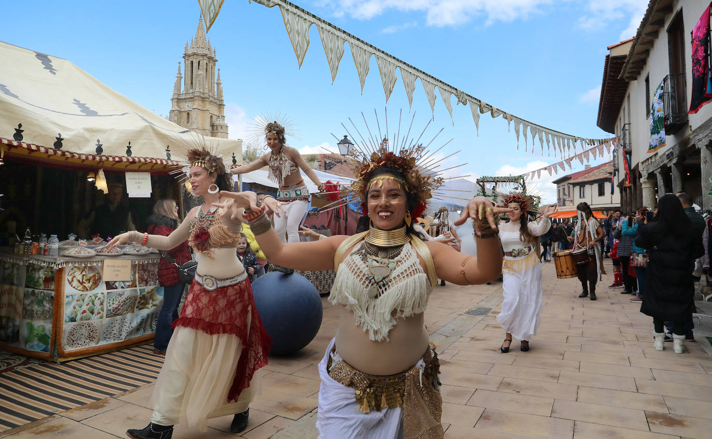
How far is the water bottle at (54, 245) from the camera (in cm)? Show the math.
Edges: (54, 234), (53, 256)
Actual span ≈ 25.9 cm
Apparent span = √((54 - 53)² + (256 - 234)²) = 22 px
Focal length ≈ 430 px
Depth = focal length · actual span / apparent span = 430 · 25.9 / 22 = 506.2 cm
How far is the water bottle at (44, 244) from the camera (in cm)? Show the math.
Edges: (43, 233), (43, 255)
Actual span ≈ 25.9 cm
Apparent span = 255 - 233 = 22 px
Depth = focal length · actual span / apparent span = 430 · 25.9 / 22 = 506.2 cm
